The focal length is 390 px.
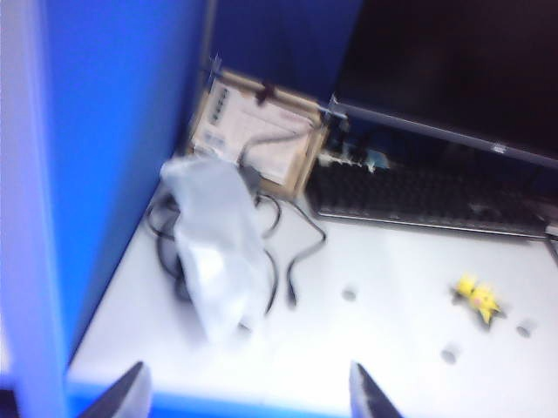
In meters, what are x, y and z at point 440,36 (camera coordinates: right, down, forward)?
(0.224, -0.253, 0.578)

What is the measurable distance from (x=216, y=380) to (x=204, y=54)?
0.568 m

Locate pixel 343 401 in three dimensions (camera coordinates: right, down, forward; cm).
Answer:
(5.3, 18.1, 37.5)

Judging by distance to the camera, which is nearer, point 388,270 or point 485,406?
point 485,406

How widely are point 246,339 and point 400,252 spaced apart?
28.3cm

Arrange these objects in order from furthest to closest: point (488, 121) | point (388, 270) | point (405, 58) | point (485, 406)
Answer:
point (488, 121) > point (405, 58) > point (388, 270) > point (485, 406)

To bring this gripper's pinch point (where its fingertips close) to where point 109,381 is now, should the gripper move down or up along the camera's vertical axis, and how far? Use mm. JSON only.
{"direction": "down", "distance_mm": 110}

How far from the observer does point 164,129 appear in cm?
53.5

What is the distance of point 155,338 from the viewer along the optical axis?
385 millimetres

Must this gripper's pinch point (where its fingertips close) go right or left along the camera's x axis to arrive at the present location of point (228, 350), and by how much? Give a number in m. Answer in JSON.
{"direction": "left", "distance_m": 0.048}

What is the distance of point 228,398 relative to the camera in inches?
13.94

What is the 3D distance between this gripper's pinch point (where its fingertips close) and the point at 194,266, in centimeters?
31.1

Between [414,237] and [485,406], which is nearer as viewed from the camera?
[485,406]

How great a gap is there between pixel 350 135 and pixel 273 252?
0.333 meters

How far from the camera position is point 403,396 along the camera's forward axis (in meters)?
0.394

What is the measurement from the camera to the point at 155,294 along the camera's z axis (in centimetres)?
42.5

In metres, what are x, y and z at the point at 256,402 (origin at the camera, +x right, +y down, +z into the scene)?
(-0.027, 0.173, 0.356)

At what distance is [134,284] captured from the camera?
1.412 feet

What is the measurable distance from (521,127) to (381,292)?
0.404 metres

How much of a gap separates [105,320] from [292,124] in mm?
381

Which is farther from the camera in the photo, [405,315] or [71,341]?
[405,315]

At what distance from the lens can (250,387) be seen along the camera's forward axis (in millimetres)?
367

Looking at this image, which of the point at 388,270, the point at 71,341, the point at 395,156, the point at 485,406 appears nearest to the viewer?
the point at 71,341

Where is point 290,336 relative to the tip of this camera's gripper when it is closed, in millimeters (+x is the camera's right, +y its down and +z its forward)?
(14, 97, 326)

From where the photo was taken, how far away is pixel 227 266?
413mm

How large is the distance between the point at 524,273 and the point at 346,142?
36.8 centimetres

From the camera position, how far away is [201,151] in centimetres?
63.2
